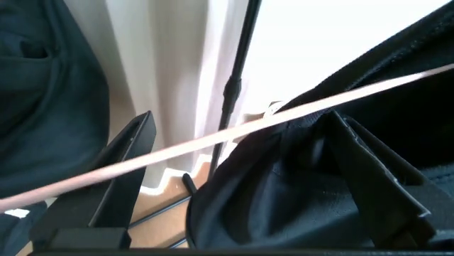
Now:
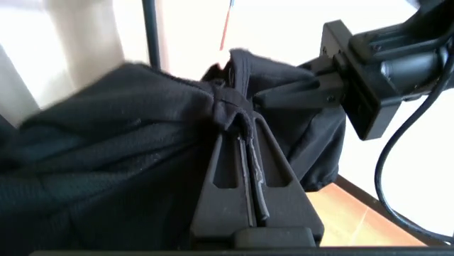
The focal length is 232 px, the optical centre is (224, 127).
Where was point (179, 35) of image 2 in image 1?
out of view
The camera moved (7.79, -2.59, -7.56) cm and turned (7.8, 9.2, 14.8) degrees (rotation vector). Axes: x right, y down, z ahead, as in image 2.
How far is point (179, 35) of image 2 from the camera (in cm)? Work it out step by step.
In image 1: out of view, so can't triangulate
Depth ≈ 67.0 cm
